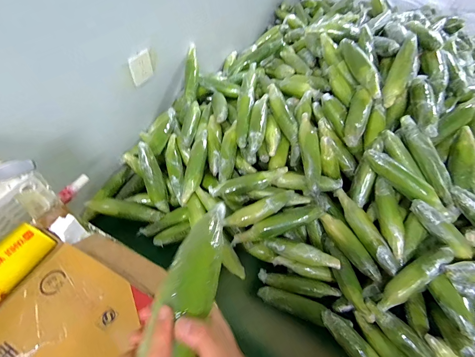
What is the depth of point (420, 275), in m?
0.631
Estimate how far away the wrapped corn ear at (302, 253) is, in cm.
71.8
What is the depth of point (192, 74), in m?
1.012
